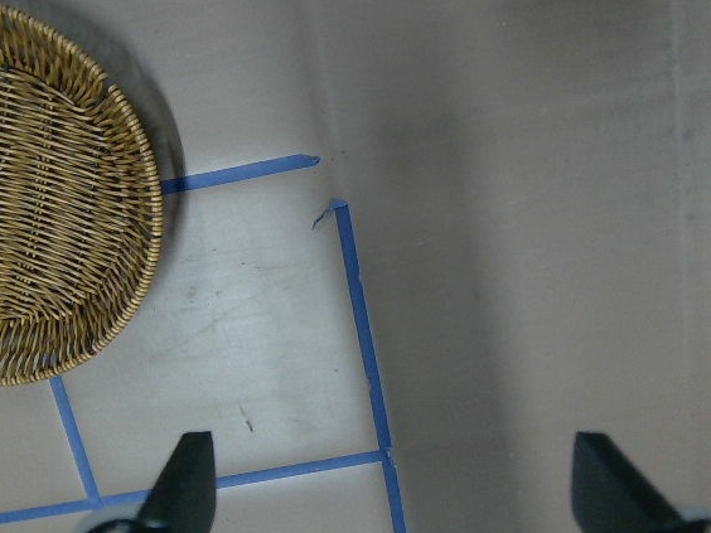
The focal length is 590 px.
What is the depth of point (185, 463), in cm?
12.3
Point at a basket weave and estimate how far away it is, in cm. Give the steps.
Pixel: (42, 174)
Edges: (44, 25), (44, 377)
Size in the image = 377 - 25 = 352 px
Real size ≈ 22.7 cm
Depth = focal length · real size / size in the image = 590 · 22.7 / 352 = 38.0 cm
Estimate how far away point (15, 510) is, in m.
0.47
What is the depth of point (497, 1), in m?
0.37
